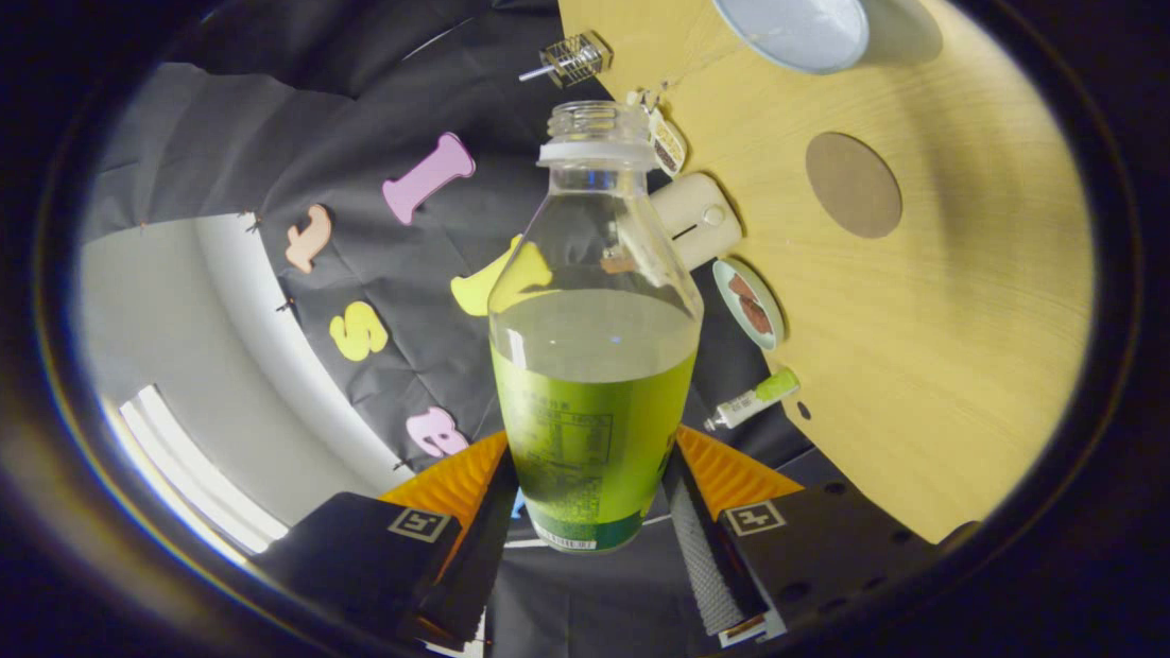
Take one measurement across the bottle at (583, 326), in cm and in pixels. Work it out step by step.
Real size ≈ 5.2 cm
Opposite edges: (490, 344), (703, 305)
Size in the image = √((703 − 490)² + (344 − 305)²) = 217 px
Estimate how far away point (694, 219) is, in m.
0.41
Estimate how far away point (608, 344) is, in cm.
7.1
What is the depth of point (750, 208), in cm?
39.9
